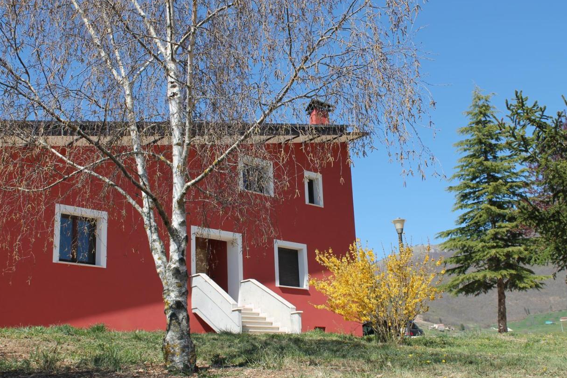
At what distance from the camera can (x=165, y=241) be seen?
1301 centimetres

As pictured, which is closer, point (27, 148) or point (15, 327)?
point (27, 148)

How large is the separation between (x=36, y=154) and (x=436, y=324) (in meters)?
57.7

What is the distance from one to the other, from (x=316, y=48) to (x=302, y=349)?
535cm

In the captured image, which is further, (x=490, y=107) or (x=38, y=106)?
(x=490, y=107)

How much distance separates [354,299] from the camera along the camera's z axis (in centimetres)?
1256

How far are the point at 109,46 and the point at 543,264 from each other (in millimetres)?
9799

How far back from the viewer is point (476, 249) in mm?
22275

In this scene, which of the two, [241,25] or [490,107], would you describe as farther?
[490,107]

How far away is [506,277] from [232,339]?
1482 cm

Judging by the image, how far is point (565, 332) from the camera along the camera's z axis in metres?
20.4

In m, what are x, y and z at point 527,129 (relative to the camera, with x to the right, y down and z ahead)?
(4.77, -1.15, 10.90)

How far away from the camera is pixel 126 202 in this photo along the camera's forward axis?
1161cm

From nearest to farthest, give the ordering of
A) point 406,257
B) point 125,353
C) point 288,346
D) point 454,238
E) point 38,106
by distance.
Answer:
point 38,106 < point 125,353 < point 288,346 < point 406,257 < point 454,238

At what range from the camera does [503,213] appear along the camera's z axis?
2225 cm

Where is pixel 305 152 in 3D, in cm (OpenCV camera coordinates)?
(28, -47, 720)

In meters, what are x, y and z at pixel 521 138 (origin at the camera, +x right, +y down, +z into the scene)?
(4.46, -0.94, 10.47)

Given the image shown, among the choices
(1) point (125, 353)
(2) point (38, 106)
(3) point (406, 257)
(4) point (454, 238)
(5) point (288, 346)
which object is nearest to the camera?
(2) point (38, 106)

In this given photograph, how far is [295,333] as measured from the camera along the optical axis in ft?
44.4

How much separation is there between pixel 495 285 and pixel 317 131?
18951 millimetres

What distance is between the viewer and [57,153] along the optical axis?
7.28 meters

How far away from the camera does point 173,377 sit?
654cm

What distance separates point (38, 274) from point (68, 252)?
3.11ft
